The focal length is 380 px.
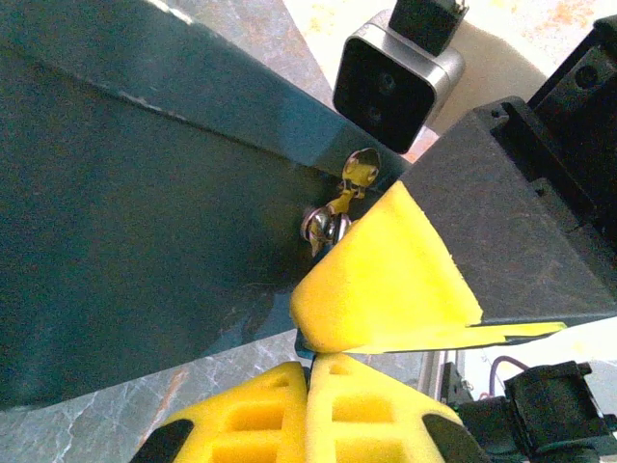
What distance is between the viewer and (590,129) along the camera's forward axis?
9.8cm

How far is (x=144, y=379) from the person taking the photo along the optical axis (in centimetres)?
16.9

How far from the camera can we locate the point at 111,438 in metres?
0.149

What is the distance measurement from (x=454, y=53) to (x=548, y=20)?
1.832 feet

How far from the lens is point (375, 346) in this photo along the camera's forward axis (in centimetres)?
9.0

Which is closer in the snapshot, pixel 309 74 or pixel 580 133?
pixel 580 133

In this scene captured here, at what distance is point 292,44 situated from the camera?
56.2 centimetres

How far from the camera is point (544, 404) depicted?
352mm

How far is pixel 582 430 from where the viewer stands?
32.5cm

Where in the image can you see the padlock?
(326,227)

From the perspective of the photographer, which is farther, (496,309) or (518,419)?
(518,419)

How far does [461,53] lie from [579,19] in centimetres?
56.2

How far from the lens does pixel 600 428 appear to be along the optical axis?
1.050 ft

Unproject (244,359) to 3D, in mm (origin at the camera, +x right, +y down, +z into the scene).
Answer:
(-35, 75, 223)

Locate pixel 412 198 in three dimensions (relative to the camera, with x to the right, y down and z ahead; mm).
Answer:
(25, -8, 86)

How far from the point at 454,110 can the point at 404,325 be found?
10.0 centimetres

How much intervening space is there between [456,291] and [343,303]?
25mm

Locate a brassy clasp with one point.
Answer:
[360, 174]
